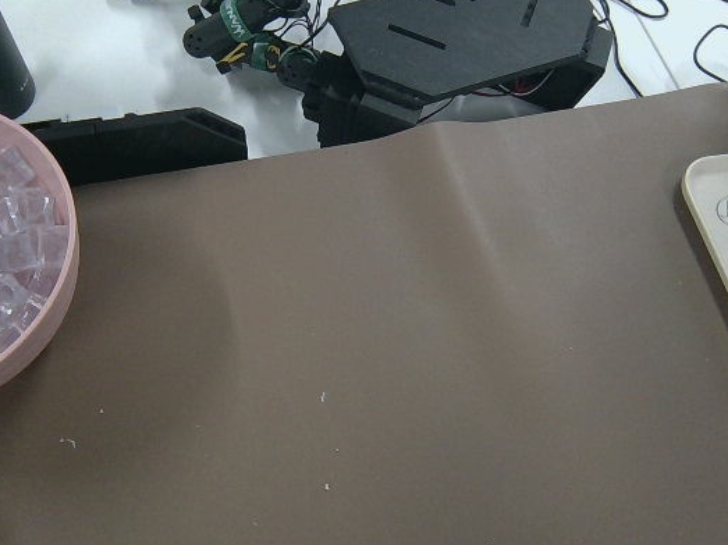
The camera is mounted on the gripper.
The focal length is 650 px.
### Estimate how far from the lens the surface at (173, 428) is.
roughly 425 mm

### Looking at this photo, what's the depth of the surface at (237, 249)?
roughly 483 mm

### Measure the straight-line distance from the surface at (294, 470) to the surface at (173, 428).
roughly 84 mm

